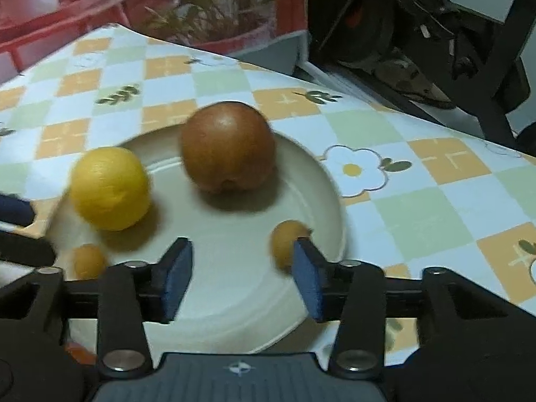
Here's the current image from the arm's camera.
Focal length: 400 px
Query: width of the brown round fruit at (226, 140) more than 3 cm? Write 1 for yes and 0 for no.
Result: 1
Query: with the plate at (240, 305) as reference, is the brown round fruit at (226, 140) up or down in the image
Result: up
